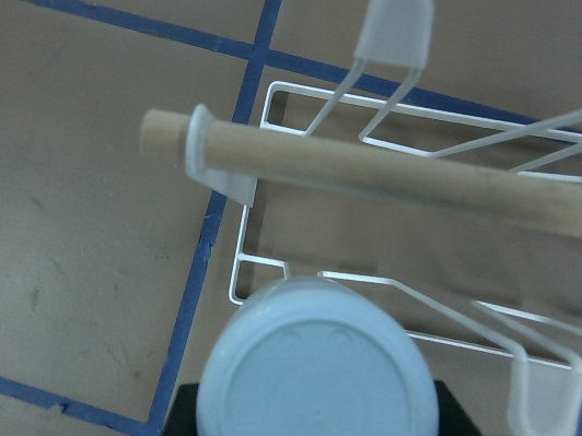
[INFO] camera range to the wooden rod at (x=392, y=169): 13 cm
